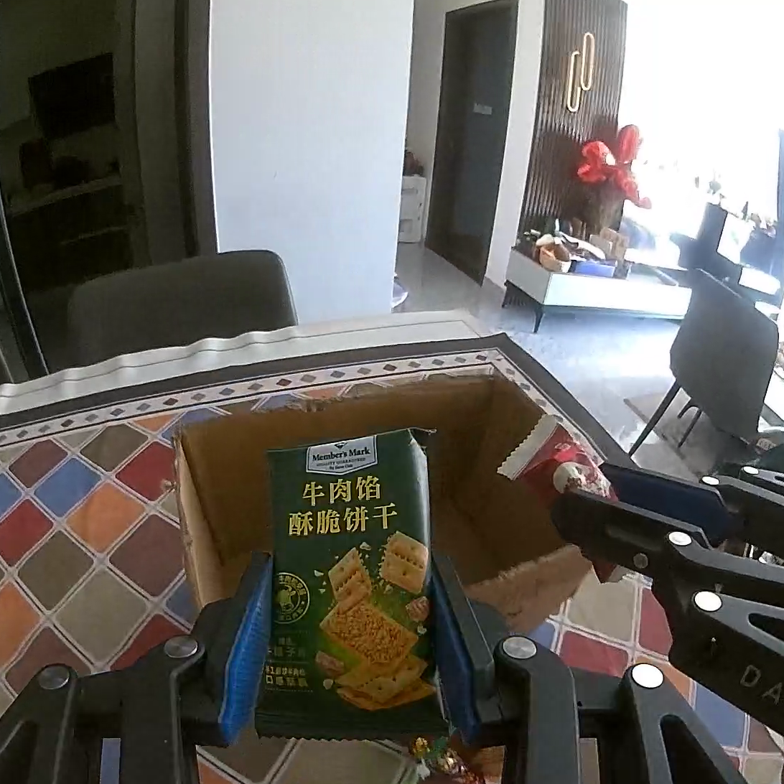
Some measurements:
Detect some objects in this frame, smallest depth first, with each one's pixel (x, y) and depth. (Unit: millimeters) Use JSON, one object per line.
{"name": "cardboard box", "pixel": [502, 543], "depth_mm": 350}
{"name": "dark gray chair", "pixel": [230, 294], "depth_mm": 643}

